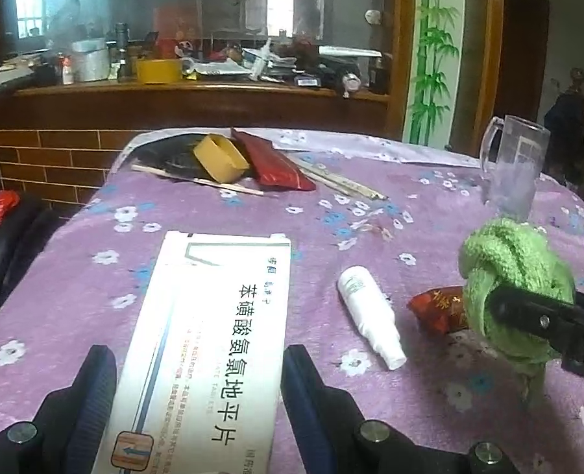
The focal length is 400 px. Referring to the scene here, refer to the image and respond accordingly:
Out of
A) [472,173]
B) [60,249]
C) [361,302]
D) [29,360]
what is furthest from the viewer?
[472,173]

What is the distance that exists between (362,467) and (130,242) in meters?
0.347

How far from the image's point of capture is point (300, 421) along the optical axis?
0.095 meters

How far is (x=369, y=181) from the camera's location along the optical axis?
0.603 m

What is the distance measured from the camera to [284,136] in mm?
695

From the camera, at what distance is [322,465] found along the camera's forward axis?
7.6 centimetres

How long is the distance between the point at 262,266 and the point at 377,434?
77 mm

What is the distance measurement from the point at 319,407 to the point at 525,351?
14.6cm

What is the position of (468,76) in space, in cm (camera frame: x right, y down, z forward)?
(50.9, -43.5, 96.9)

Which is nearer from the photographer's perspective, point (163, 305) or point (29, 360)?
point (163, 305)

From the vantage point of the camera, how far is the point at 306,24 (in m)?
0.945

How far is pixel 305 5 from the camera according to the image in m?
0.920

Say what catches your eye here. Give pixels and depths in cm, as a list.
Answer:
- yellow tape roll (222, 155): 49.7 cm
- white bottle (371, 318): 29.3 cm
- red snack packet (436, 308): 30.9 cm
- red pouch (274, 168): 53.5 cm
- long white medicine box (209, 369): 11.2 cm
- purple floral tablecloth (429, 220): 50.7 cm

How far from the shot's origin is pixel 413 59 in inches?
39.25

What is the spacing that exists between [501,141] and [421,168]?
0.591 ft

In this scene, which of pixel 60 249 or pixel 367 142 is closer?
pixel 60 249

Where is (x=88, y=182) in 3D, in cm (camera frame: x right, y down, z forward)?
(-52.0, -14.7, 93.1)

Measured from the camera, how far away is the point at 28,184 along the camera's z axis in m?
0.951
